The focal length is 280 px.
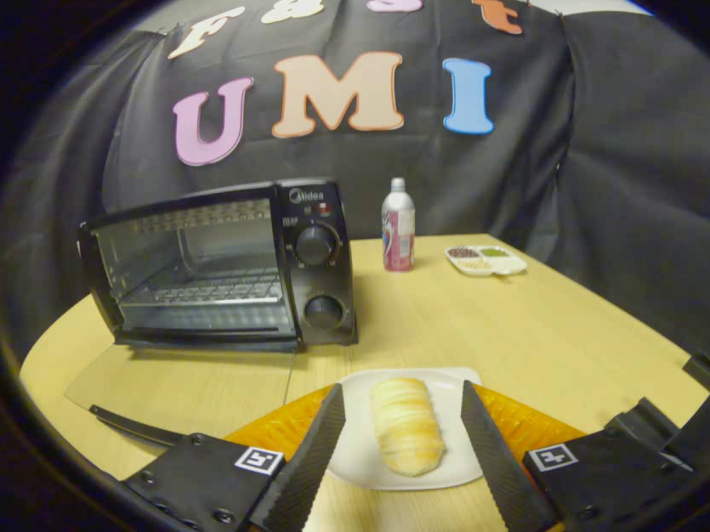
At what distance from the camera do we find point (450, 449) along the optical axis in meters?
0.16

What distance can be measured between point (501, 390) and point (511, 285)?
277 millimetres

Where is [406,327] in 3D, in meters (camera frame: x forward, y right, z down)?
(0.353, 0.066, 0.093)

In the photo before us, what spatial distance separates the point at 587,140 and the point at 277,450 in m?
1.05

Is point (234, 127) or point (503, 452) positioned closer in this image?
point (503, 452)

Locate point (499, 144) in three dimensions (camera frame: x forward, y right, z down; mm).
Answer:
(678, 410, -431)

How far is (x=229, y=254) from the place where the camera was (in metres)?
0.46

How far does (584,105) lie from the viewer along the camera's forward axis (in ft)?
1.71

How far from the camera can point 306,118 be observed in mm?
658

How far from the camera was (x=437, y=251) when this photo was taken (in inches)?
25.84

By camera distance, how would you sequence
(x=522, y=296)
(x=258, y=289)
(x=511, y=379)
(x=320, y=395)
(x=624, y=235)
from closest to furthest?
(x=320, y=395)
(x=511, y=379)
(x=258, y=289)
(x=522, y=296)
(x=624, y=235)

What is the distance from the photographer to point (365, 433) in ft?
0.62

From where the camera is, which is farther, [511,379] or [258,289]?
[258,289]

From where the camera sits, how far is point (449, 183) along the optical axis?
73.9 centimetres

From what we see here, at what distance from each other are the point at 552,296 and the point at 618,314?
13.0 cm

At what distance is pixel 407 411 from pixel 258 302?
0.23m

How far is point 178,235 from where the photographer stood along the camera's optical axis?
17.50 inches

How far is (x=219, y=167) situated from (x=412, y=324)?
737 mm

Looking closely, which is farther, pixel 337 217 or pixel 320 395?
pixel 337 217

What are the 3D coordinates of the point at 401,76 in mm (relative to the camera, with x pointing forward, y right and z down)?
(606, 94, -618)

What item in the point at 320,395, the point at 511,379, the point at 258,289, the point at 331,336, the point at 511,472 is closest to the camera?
the point at 511,472

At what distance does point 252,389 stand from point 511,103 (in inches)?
39.15

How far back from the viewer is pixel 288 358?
30.4cm
